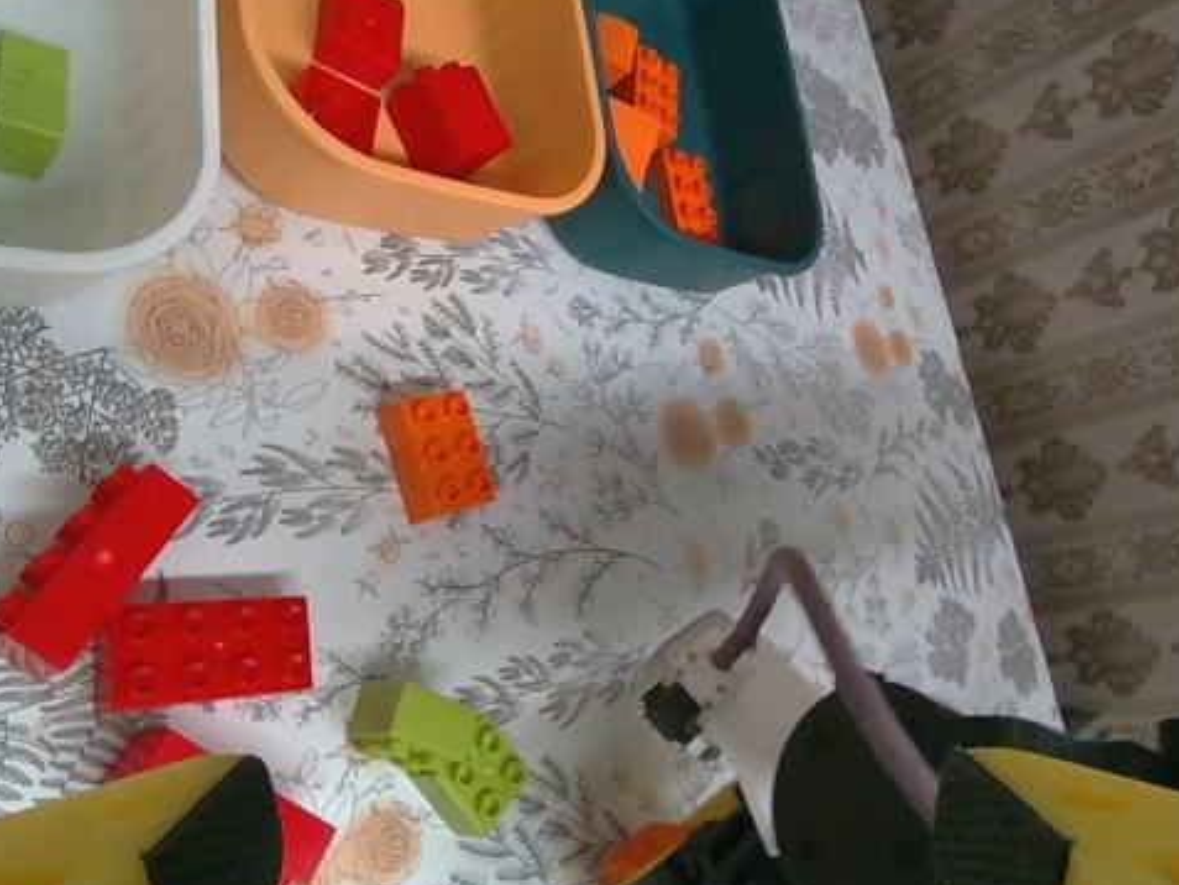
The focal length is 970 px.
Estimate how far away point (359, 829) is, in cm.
33.7
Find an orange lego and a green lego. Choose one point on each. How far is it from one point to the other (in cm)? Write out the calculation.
Orange lego: at (433, 438), depth ≈ 37.5 cm
Green lego: at (16, 80), depth ≈ 28.9 cm
Difference in the image plane ≈ 15.7 cm
Depth difference = 37.5 - 28.9 = 8.6 cm
Distance = √(difference in the image plane² + depth difference²) = √(15.7² + 8.6²) = 17.9 cm
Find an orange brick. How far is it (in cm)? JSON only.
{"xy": [619, 38], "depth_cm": 50.2}
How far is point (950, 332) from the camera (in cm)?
74.9
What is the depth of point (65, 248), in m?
0.315
